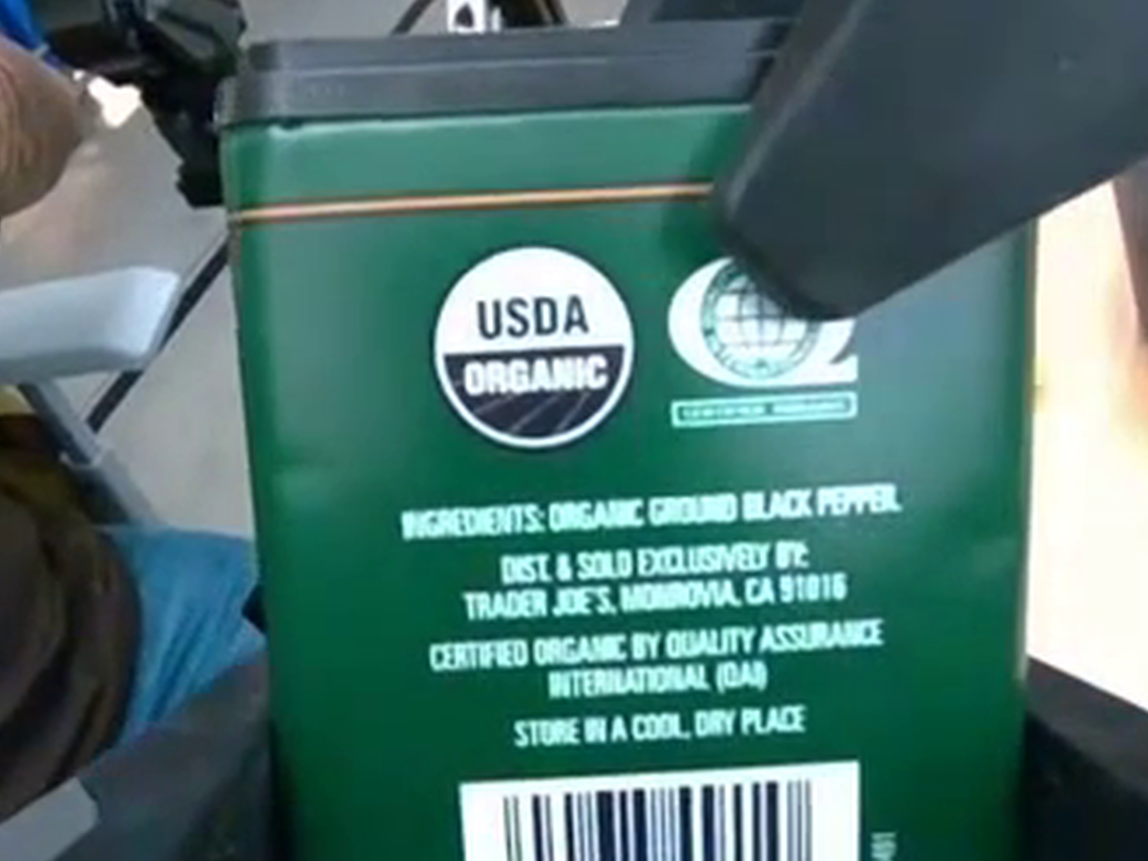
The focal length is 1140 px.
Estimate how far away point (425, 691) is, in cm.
8.0
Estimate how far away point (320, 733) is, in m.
0.080
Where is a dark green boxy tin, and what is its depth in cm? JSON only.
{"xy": [642, 502], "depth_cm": 7.7}
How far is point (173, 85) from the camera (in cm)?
65.6
